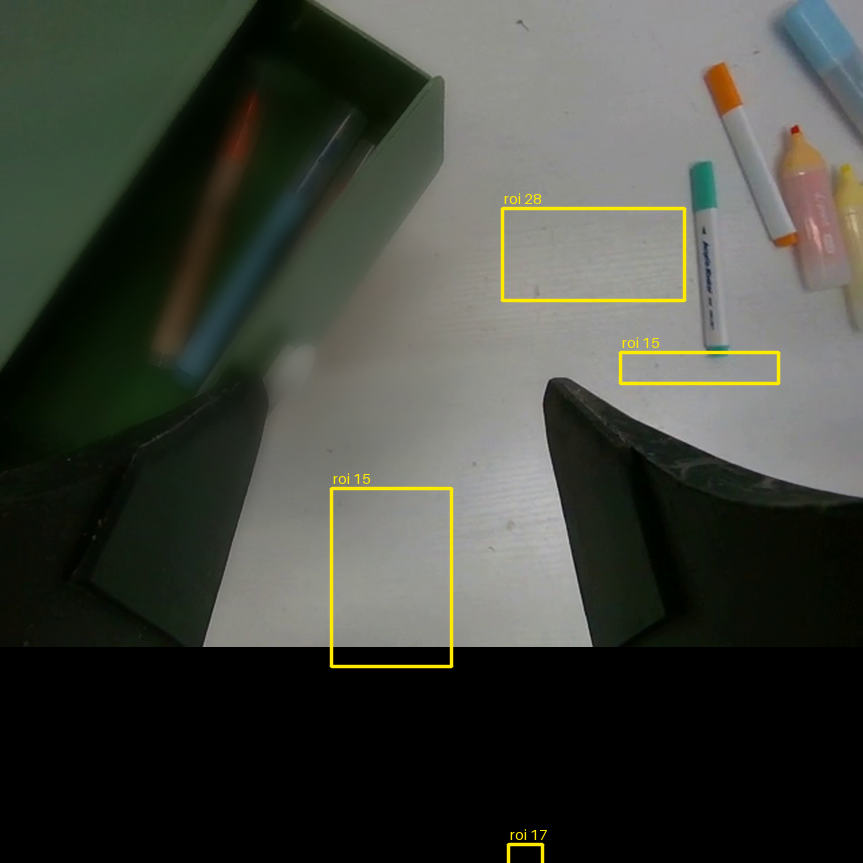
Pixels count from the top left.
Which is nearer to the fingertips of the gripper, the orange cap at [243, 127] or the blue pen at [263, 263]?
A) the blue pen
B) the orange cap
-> A
